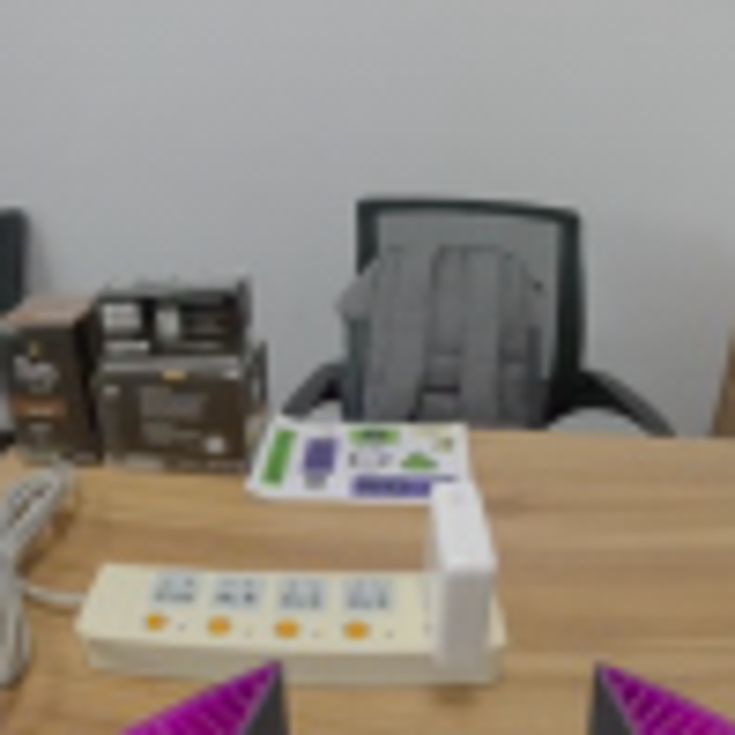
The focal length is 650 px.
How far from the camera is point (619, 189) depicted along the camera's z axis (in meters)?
1.56

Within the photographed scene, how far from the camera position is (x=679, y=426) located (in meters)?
1.80

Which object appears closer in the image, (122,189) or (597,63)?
(597,63)

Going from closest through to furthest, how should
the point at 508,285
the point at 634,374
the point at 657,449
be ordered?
the point at 657,449, the point at 508,285, the point at 634,374

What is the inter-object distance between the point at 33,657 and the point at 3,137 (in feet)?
5.63

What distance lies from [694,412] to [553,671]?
1.66 m

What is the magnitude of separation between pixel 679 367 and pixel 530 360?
3.032 ft

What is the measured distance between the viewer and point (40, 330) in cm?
52.1

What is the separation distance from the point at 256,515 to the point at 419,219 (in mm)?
757

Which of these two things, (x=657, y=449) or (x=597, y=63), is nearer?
(x=657, y=449)

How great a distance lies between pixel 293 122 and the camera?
154.9 cm

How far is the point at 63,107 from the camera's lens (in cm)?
154.5

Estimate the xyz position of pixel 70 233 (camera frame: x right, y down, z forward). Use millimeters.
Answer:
(-849, -391, 1684)

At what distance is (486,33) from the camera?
1.43 meters

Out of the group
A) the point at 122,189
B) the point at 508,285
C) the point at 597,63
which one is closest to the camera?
the point at 508,285

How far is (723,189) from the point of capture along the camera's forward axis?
1522 millimetres

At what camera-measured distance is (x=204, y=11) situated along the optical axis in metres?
1.44

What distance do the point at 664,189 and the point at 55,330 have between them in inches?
59.98

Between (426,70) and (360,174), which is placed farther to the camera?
(360,174)

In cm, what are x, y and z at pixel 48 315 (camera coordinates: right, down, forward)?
(-28.7, -5.2, 53.1)

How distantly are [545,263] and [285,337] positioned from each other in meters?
0.85

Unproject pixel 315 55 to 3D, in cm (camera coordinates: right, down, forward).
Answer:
(-14.6, -77.4, 148.0)

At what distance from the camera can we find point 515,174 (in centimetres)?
156.4
